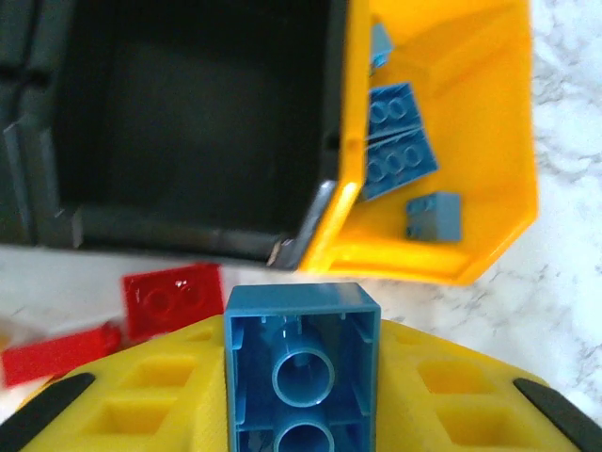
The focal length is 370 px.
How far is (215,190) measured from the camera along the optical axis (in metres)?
0.217

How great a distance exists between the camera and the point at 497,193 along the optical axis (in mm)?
217

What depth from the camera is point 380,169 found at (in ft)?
0.762

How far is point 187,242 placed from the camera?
6.91 inches

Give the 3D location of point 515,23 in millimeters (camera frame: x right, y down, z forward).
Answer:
(130, -121, 219)

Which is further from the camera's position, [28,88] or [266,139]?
[266,139]

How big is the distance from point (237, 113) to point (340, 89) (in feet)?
0.275

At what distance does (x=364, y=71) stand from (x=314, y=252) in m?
0.090

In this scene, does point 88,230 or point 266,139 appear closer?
point 88,230

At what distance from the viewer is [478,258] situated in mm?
222

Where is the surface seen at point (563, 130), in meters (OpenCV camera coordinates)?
(0.245, -0.087, 0.338)

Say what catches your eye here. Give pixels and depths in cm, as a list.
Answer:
- blue lego (301, 330): 8.5 cm
- yellow container (499, 160): 21.8 cm

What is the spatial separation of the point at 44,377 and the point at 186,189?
11.1cm

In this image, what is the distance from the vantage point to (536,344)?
29.4 cm

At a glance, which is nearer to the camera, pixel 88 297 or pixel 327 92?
pixel 327 92

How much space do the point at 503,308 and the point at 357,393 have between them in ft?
0.824

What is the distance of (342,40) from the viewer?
17.0 cm

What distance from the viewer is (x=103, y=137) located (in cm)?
19.8
